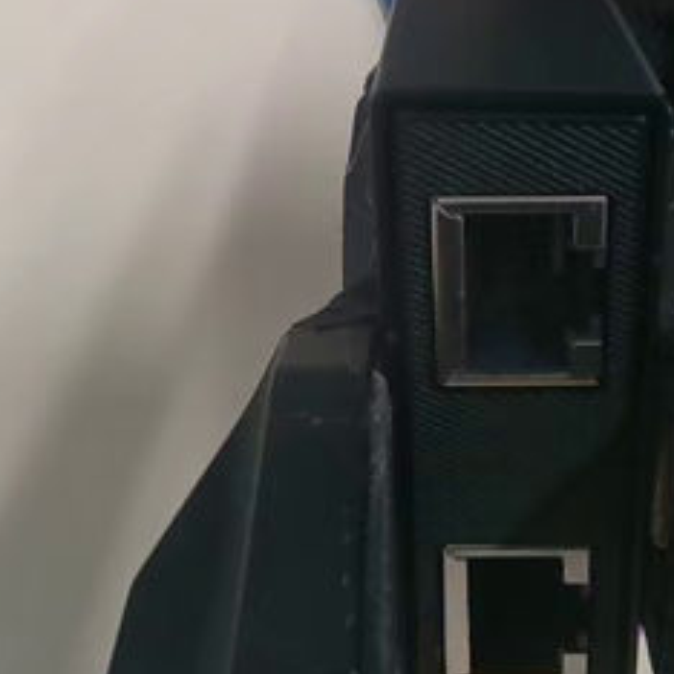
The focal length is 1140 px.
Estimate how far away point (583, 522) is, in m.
0.085
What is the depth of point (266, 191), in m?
0.375
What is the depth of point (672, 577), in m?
0.080
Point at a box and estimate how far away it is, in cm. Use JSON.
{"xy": [517, 338], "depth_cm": 8.2}
